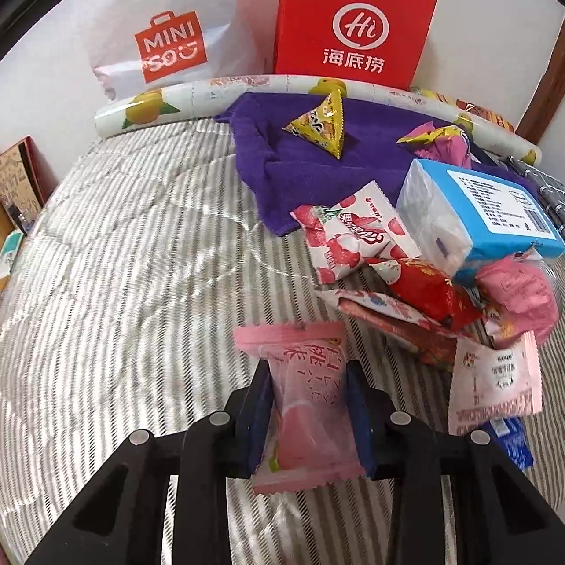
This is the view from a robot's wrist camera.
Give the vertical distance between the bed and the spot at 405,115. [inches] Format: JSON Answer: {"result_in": 1.2}
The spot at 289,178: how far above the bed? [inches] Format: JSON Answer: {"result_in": 1.3}
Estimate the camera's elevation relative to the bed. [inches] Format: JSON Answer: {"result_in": 5.5}
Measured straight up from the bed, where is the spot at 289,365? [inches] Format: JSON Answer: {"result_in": 1.5}
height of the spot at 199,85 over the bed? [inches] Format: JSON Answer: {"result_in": 2.2}
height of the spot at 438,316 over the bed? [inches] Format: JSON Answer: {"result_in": 1.2}
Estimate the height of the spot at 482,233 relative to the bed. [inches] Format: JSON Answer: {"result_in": 2.2}
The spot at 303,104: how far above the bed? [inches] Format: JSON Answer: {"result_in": 1.1}
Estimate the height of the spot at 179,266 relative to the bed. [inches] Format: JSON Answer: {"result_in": 0.0}
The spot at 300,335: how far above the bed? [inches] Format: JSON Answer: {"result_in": 1.4}
